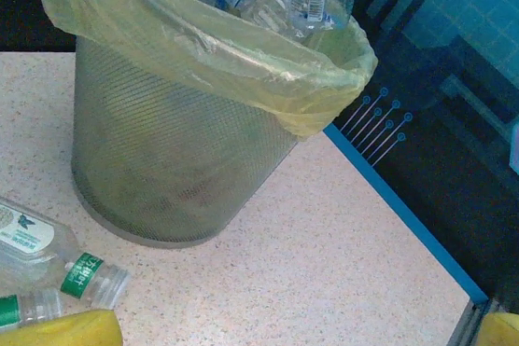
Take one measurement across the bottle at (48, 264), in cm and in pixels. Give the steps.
Actual span ≈ 5.7 cm
Edge pixels: (38, 288), (66, 225)
Span in pixels = √((66 − 38)² + (288 − 225)²) = 69 px
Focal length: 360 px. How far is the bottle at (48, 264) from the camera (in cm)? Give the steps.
Distance = focal length × actual span / span in pixels = 360 × 5.7 / 69 = 29.7 cm
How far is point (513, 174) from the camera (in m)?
0.645
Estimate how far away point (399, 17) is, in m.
0.688
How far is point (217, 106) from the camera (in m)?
0.264
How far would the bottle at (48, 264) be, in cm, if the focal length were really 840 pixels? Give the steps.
Distance = focal length × actual span / span in pixels = 840 × 5.7 / 69 = 69.4 cm
